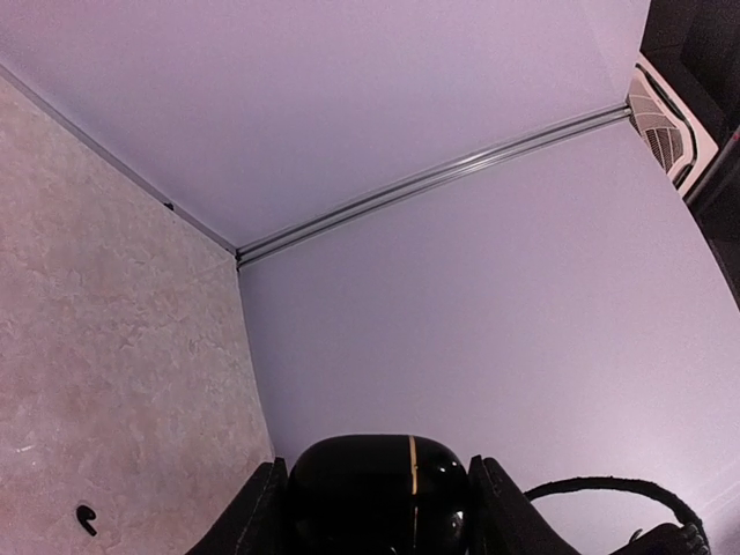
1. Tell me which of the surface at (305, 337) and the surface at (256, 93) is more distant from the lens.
The surface at (305, 337).
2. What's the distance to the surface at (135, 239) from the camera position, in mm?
511 millimetres.
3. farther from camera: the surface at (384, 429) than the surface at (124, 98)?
Yep.
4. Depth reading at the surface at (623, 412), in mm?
591 millimetres.
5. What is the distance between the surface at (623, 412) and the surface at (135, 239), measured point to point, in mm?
827 millimetres.
